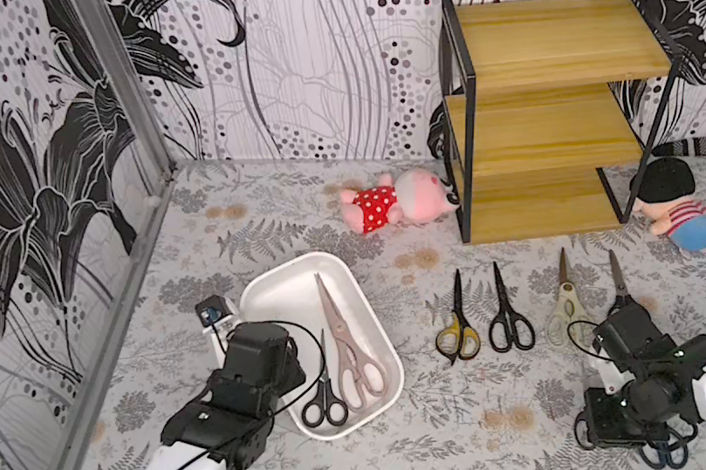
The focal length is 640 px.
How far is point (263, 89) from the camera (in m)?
1.15
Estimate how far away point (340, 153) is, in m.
1.26
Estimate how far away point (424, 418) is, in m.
0.92
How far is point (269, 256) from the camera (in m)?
1.11
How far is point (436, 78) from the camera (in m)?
1.13
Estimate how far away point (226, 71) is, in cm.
111.6
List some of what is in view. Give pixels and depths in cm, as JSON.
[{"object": "all black scissors", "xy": [510, 328], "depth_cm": 100.1}, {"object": "yellow handled scissors", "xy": [461, 341], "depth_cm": 98.0}, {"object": "wooden shelf black frame", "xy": [552, 107], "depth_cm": 109.3}, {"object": "pink plush doll red dress", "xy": [415, 195], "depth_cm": 109.6}, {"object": "plush doll blue shorts", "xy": [665, 187], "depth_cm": 108.8}]
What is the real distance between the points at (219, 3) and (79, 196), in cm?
37.6
